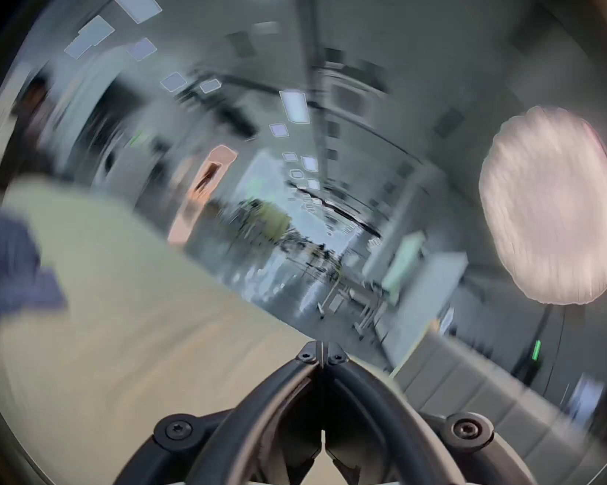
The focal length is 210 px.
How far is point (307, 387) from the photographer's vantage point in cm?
7.3

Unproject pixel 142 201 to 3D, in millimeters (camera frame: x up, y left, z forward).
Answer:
(644, 2430, 2553)

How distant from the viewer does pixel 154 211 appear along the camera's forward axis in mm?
2704

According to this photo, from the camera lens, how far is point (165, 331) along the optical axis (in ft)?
1.480

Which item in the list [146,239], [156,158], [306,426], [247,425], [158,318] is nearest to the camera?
[247,425]

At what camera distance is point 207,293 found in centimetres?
83.4

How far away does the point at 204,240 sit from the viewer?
350.2cm

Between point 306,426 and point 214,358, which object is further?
point 214,358

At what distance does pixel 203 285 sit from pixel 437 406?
1122 mm

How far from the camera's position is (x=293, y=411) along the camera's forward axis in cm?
6.3

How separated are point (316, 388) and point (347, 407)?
18 millimetres

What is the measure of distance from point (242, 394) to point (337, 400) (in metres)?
0.522

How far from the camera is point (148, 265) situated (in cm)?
65.1

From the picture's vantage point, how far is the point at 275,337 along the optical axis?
0.905 metres

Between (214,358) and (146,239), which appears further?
(146,239)

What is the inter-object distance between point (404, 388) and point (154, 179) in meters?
3.363

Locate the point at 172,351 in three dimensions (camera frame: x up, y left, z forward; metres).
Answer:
(-0.259, 0.329, 0.408)

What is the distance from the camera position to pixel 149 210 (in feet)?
8.263

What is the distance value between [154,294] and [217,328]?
24.5 centimetres

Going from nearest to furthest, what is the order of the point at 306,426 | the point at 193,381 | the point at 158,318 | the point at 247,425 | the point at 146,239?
the point at 247,425
the point at 306,426
the point at 193,381
the point at 158,318
the point at 146,239

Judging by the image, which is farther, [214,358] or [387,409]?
[214,358]

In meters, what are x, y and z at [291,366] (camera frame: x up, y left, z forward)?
(-0.052, 0.006, 0.079)
